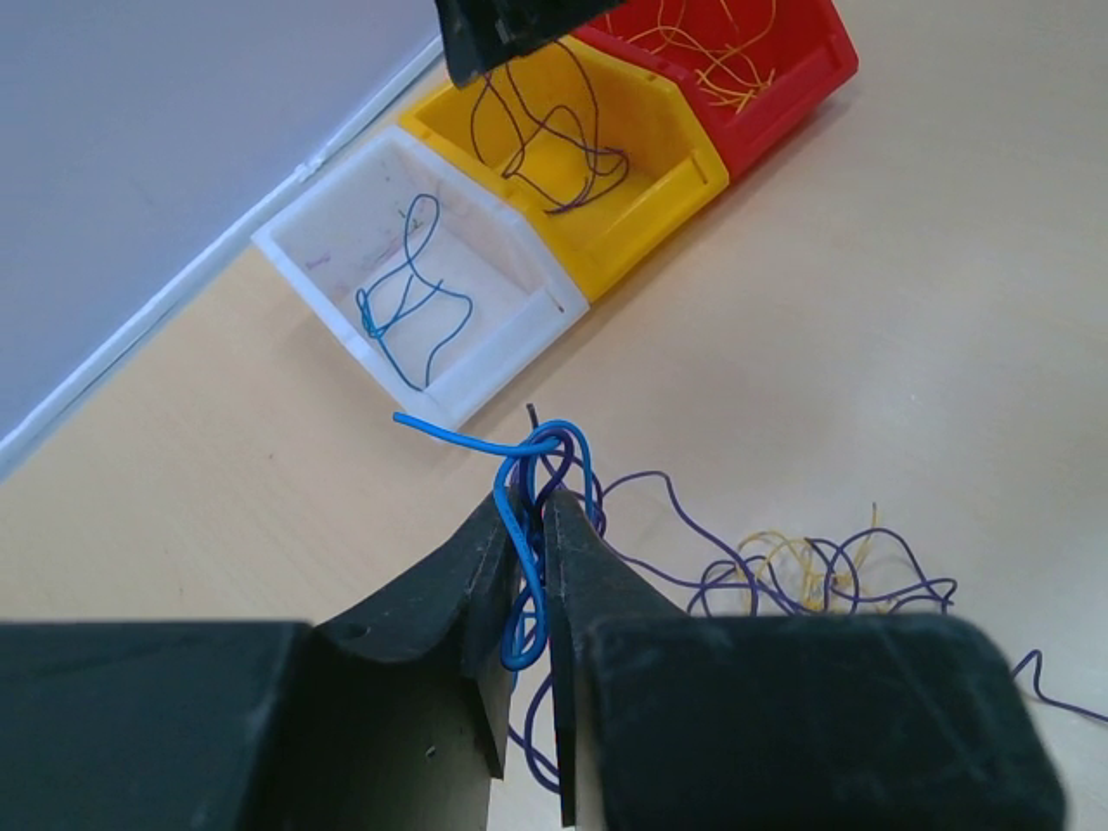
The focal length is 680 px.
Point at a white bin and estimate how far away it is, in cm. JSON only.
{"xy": [336, 238], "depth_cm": 45.0}
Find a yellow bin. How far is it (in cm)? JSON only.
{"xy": [679, 173], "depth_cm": 40.4}
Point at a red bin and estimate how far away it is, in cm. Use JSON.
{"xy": [783, 47], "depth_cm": 45.4}
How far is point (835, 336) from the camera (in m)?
0.382
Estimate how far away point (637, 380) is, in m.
0.400
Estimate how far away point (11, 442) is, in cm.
51.2
